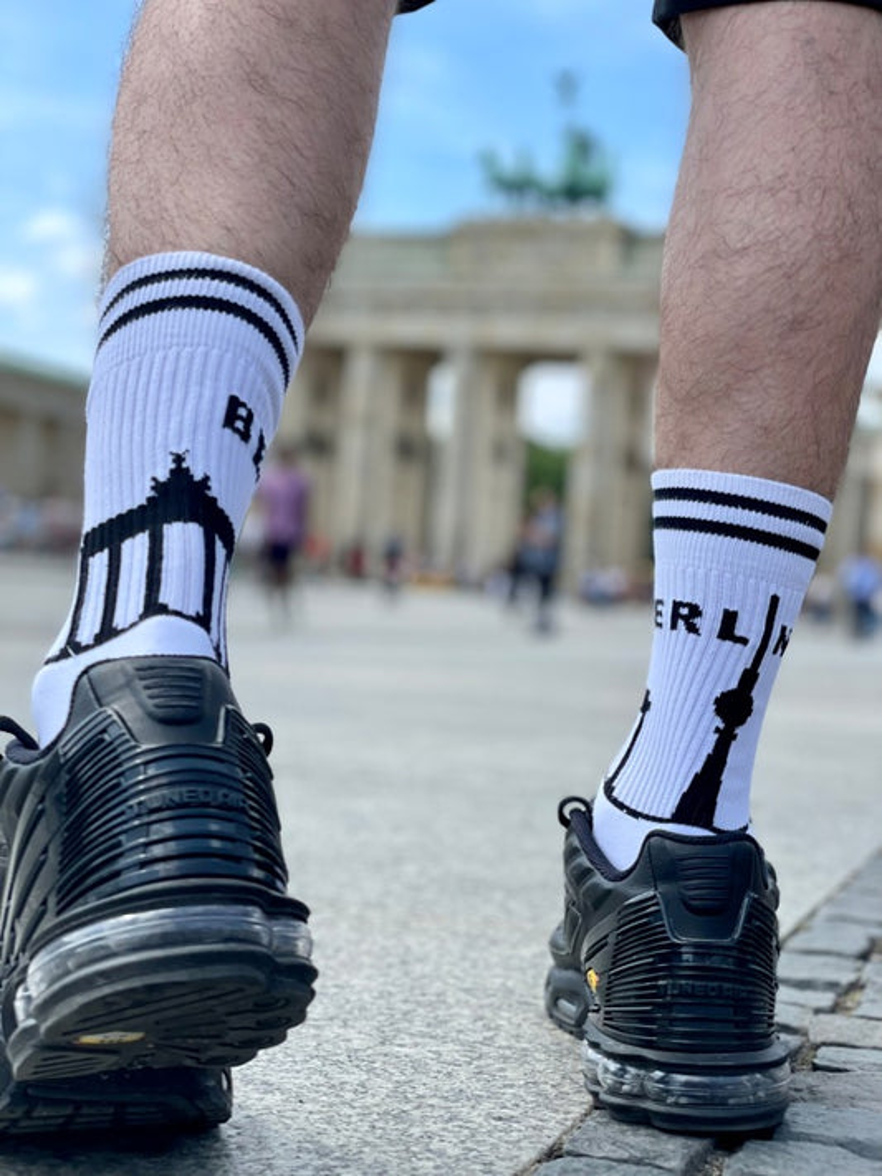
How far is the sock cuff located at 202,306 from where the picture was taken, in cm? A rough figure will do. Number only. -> 107
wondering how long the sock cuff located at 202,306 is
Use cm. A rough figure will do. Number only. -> 8
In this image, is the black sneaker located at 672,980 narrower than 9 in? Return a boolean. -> true
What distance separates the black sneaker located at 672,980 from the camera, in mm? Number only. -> 1092
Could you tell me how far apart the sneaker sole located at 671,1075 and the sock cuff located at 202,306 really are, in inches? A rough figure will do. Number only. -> 14
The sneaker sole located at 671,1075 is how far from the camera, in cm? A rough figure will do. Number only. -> 107
